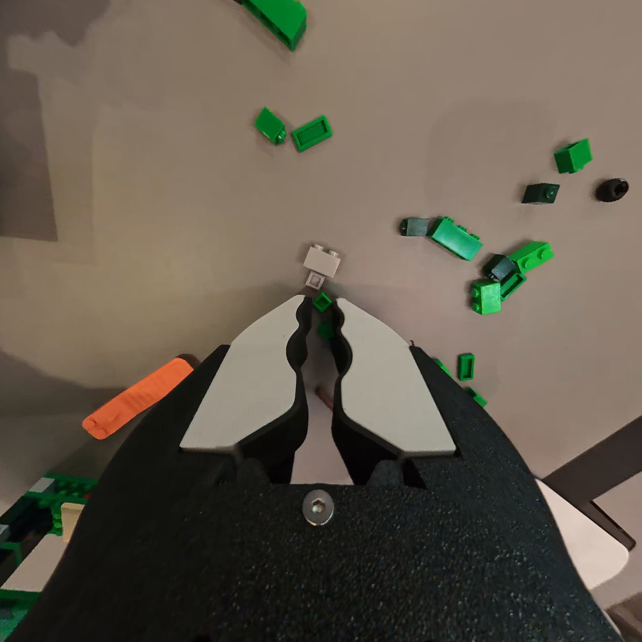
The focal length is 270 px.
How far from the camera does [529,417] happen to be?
17.4 centimetres

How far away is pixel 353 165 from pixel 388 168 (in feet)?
0.053

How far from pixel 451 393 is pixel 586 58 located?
0.502 ft

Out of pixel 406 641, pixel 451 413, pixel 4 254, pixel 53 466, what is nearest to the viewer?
pixel 406 641

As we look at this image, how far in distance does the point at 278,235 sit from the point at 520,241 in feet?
0.401

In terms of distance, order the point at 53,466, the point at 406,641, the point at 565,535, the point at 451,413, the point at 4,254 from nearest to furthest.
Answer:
the point at 406,641, the point at 451,413, the point at 4,254, the point at 53,466, the point at 565,535

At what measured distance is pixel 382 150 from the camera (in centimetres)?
12.2

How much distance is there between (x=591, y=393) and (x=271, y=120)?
23.6 cm

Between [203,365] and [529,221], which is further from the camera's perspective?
[529,221]

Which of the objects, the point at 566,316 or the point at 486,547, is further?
the point at 566,316

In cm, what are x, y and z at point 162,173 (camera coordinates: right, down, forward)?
(-7.2, -6.7, 12.3)

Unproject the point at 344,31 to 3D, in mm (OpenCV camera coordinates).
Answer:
(10, -115, 107)

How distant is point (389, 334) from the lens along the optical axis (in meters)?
0.101

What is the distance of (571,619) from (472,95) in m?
0.162

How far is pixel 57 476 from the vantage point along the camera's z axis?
0.178 meters

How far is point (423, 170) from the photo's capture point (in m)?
0.125

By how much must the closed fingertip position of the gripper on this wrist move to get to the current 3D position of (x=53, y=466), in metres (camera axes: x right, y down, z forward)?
(-0.177, 0.106, 0.035)

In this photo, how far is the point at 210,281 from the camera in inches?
5.52

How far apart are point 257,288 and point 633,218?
0.629ft

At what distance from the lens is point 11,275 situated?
0.136m

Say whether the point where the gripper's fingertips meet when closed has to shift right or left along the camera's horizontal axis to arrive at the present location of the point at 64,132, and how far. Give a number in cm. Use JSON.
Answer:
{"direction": "left", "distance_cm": 11.1}

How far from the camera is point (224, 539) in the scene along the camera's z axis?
0.148 ft

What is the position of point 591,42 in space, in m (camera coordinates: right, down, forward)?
(0.111, -0.114, 0.110)

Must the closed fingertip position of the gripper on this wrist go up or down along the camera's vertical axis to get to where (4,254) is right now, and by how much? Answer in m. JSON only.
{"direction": "up", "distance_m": 0.023}

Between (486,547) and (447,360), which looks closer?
(486,547)

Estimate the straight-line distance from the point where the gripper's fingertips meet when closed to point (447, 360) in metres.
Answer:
0.083

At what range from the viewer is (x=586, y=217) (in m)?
0.133
